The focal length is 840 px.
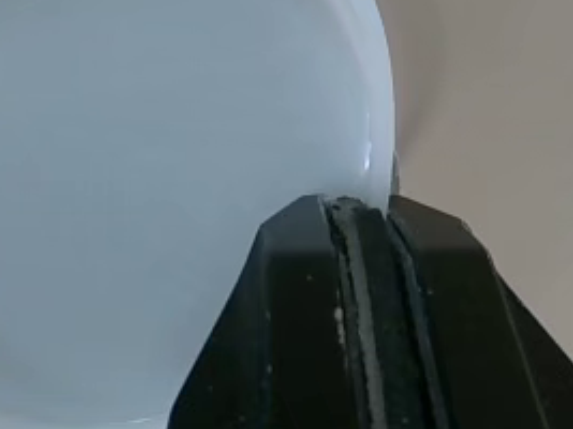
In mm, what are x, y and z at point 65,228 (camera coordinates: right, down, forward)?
(-26, 2, 99)

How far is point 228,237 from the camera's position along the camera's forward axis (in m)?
0.100

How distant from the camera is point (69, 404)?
99 mm

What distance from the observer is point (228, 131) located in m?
0.099

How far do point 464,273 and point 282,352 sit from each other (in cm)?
1.8

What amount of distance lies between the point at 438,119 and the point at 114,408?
0.189 meters

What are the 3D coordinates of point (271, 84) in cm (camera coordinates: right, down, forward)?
(-0.2, -1.5, 9.8)

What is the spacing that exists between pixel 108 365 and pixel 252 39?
1.65 inches

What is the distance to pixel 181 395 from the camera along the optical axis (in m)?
0.065

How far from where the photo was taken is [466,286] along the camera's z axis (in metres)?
0.071

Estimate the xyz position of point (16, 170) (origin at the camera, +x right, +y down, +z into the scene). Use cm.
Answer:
(-3.2, -0.5, 9.7)

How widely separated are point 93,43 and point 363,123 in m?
0.033

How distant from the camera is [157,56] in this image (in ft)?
0.319

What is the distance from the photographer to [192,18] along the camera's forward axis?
96mm

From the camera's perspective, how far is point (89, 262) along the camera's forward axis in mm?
100

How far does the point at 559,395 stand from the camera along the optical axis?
0.215 ft

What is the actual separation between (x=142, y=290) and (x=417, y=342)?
4.3 cm

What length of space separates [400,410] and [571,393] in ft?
0.047
